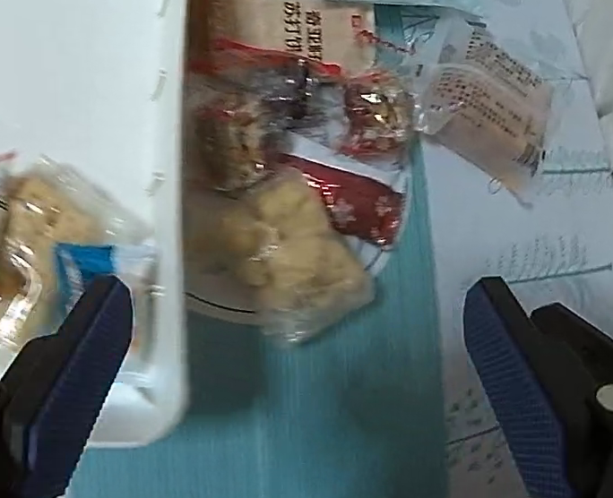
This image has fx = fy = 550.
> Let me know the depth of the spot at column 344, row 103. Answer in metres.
0.346 metres
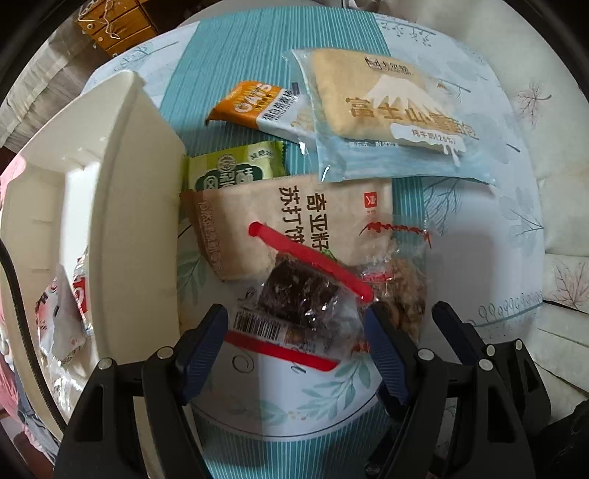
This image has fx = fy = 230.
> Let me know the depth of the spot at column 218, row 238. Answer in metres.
0.122 metres
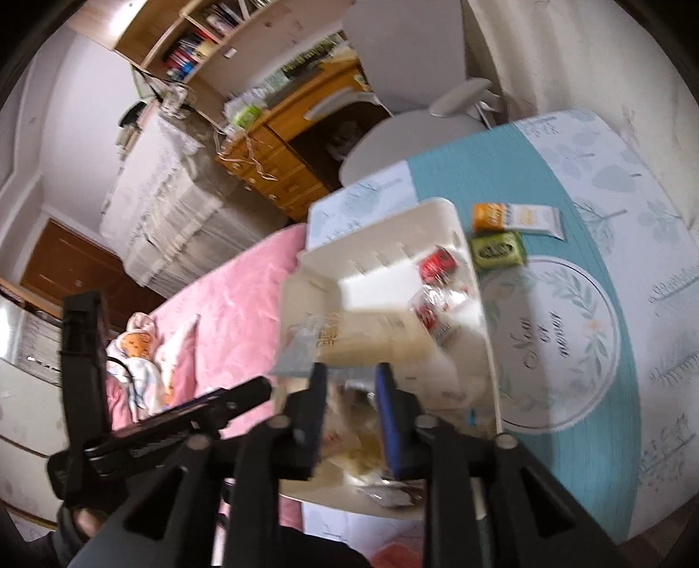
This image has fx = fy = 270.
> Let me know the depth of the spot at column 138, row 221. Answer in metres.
1.411 metres
